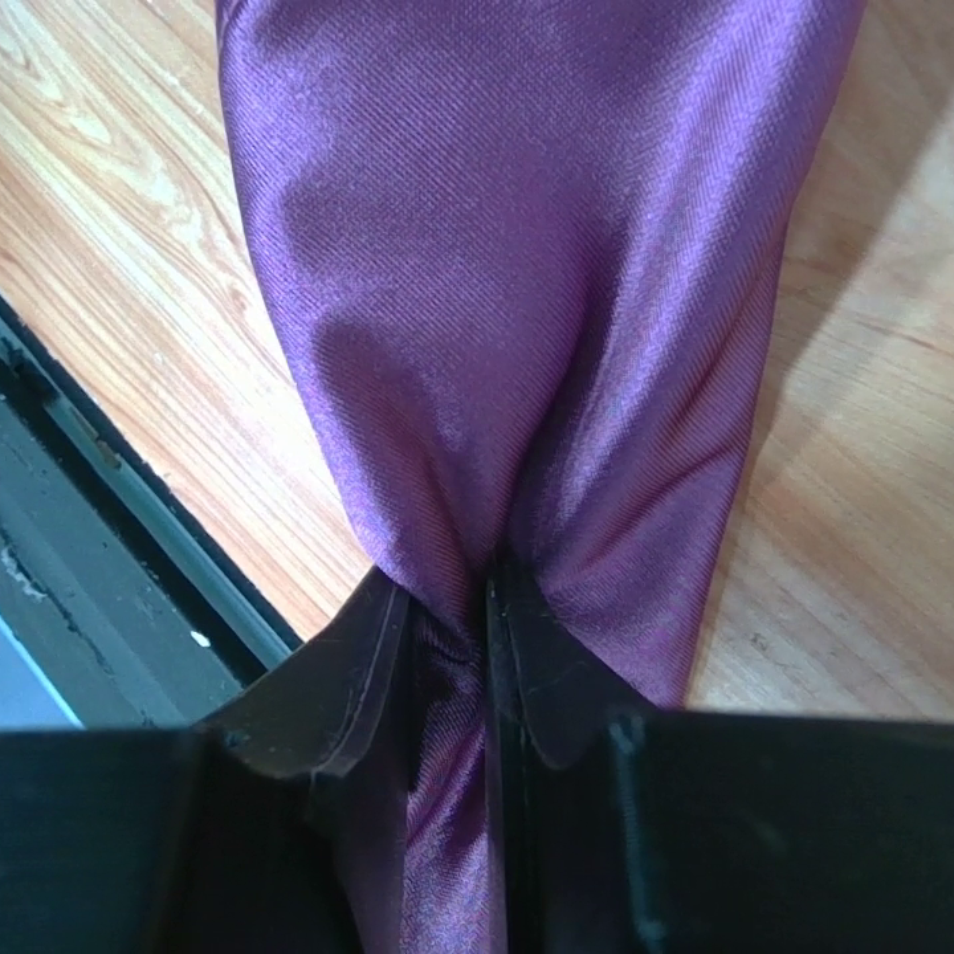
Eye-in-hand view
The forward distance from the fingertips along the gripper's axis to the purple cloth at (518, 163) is 0.023 metres.
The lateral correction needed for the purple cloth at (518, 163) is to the right.
